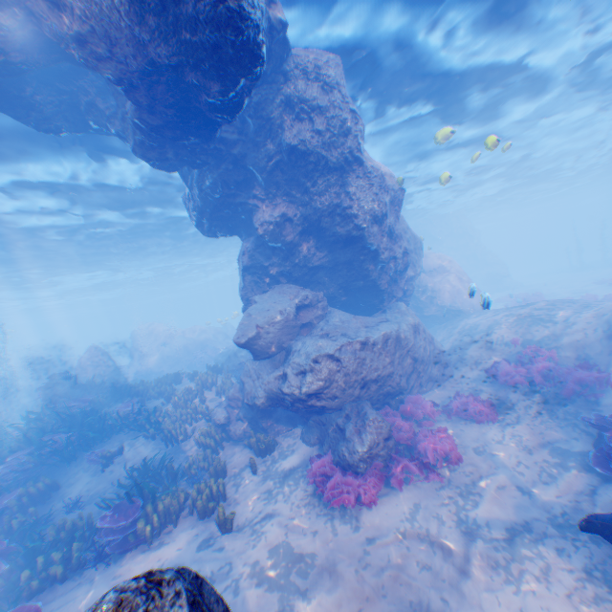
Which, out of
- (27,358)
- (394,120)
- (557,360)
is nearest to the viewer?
(557,360)

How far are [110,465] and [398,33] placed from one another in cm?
1780

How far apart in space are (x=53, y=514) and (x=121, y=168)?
1406 centimetres

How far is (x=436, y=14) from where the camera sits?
9.66m

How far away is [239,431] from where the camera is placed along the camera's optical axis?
1123cm

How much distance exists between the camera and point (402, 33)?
10.1 meters

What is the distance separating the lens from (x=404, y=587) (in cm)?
548

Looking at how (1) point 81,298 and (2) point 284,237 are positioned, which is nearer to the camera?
(2) point 284,237

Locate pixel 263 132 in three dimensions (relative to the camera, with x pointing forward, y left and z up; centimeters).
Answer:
(983, 137, 557)

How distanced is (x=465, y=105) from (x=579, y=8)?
5211 mm

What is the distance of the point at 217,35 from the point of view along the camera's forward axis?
5.10 meters

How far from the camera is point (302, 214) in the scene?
11.2m

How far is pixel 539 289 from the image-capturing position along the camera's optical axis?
114ft

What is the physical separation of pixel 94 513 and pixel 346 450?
7736 millimetres

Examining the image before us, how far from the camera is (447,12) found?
381 inches

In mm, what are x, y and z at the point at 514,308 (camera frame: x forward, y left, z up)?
(15828, -10808, -124)

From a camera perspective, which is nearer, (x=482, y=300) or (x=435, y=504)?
(x=435, y=504)

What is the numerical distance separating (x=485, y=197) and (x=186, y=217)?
38491 mm

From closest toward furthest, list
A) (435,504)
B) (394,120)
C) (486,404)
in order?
(435,504) < (486,404) < (394,120)

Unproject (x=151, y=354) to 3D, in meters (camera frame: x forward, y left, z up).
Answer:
(29.58, 14.93, -4.67)

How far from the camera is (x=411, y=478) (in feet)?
25.7

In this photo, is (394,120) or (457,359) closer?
(457,359)

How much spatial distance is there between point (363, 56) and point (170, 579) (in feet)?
46.0
